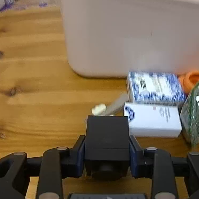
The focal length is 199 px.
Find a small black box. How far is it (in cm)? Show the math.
Location: (107, 129)
Edges: (106, 116), (106, 180)
Span in pixels = 180 - 116 = 64 px
Actual span ≈ 4.9 cm
Depth = focal length · actual span / span in pixels = 199 · 4.9 / 64 = 15.2 cm
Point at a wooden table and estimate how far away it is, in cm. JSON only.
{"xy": [1, 84], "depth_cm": 24.0}
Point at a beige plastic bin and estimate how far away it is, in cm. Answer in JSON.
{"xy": [160, 26], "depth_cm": 19.3}
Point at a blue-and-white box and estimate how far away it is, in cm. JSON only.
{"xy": [156, 87], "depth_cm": 22.0}
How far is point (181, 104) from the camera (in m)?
0.215
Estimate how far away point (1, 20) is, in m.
0.388
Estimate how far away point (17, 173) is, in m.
0.074
